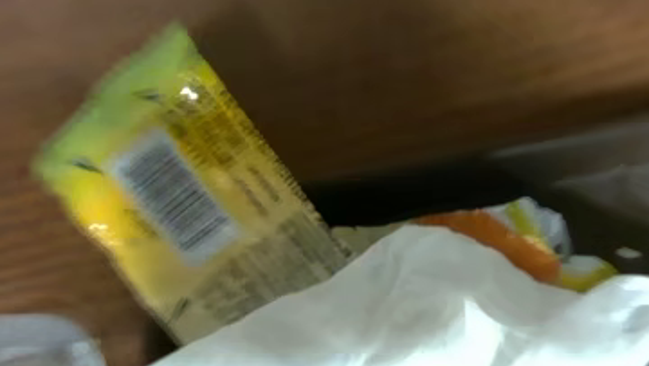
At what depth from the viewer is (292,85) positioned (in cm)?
19.0

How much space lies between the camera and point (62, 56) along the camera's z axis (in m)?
0.202

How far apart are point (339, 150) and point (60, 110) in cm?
8.8

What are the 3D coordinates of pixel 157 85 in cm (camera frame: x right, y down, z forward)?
(-3.6, -2.2, 14.1)

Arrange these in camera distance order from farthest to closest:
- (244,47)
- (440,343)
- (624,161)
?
(244,47)
(624,161)
(440,343)

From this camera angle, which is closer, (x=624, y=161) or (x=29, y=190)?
(x=624, y=161)

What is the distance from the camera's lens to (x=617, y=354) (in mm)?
125

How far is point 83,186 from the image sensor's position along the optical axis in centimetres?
14.6

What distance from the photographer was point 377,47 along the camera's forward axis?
188 mm

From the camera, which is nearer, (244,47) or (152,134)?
(152,134)

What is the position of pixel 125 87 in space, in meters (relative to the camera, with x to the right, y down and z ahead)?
(-0.044, -0.021, 0.143)

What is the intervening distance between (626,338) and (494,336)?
0.032 meters

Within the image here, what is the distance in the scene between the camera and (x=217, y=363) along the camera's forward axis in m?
0.129

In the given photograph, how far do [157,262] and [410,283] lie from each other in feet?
0.193

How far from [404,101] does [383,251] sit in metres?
0.067

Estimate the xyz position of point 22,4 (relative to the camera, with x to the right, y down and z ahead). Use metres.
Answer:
(-0.094, -0.056, 0.207)

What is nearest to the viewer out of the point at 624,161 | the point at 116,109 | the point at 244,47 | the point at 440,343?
the point at 440,343

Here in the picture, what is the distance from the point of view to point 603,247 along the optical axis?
0.166m

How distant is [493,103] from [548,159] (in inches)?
0.99

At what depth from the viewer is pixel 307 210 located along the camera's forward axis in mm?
139

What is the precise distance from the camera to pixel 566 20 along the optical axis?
0.595 ft

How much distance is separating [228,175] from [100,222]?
0.106 ft

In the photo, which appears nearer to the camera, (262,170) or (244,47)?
(262,170)
